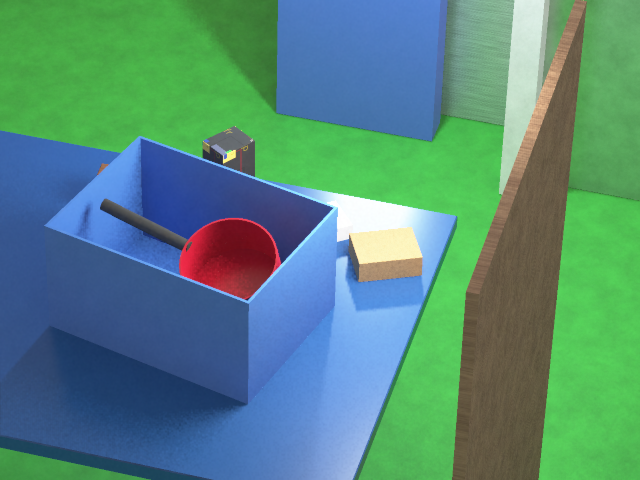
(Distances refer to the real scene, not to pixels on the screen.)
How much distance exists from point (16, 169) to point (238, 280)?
608 mm

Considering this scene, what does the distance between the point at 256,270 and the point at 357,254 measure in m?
0.222

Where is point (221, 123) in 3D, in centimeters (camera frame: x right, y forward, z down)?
(-23.8, 638.2, -28.1)

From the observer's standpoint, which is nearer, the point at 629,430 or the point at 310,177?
the point at 629,430

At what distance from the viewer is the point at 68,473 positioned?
17.763 feet

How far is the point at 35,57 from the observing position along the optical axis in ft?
21.601

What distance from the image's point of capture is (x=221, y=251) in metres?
4.593

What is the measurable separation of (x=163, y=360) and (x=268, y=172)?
178.3 cm

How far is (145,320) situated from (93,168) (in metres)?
0.576

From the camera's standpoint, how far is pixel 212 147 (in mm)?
4802

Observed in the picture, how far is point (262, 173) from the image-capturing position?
6229mm

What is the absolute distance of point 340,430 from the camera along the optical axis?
4.400 metres

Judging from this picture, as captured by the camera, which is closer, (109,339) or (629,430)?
(109,339)

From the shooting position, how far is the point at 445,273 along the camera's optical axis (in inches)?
234.30

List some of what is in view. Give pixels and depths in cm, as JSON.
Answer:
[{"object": "box", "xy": [385, 254], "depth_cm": 470.1}]

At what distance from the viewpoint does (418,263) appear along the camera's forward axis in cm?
470.5

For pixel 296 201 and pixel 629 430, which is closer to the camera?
pixel 296 201

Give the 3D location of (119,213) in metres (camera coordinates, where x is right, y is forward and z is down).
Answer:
(-0.344, 4.537, -0.045)
